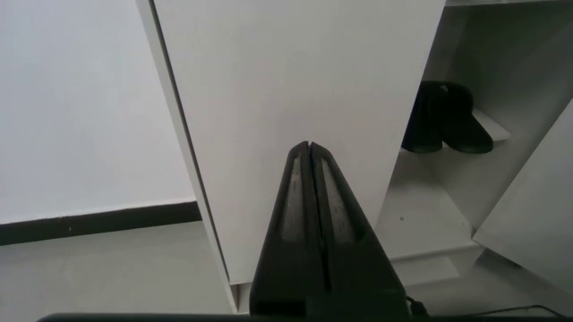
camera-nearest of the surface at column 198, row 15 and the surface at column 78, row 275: the surface at column 198, row 15
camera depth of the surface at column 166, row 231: 33.3 inches
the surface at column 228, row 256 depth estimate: 22.5 inches
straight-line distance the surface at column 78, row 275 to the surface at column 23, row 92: 18.5 inches
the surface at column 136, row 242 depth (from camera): 32.1 inches
